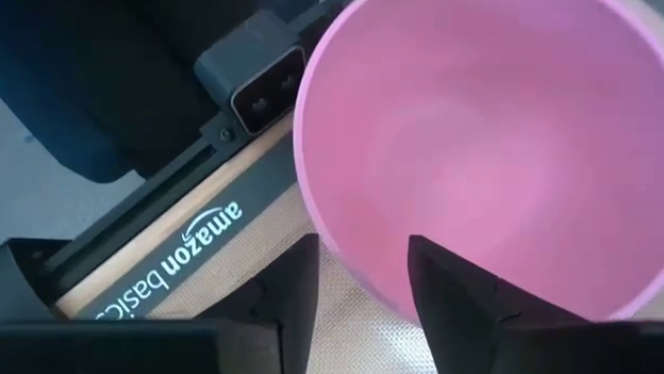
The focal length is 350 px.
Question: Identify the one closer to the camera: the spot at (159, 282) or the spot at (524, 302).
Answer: The closer one is the spot at (524, 302).

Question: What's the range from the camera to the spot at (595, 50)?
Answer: I'd estimate 13.6cm.

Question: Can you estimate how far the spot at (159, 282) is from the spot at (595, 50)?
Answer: It comes to 22.6cm.

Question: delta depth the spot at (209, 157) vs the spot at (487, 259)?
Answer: The spot at (209, 157) is farther by 3.1cm.

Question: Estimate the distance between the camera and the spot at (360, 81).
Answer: That's 14.6cm.

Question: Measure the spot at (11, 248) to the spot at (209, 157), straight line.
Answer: I'd say 10.8cm.

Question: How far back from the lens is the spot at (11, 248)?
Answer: Depth: 17.5cm.

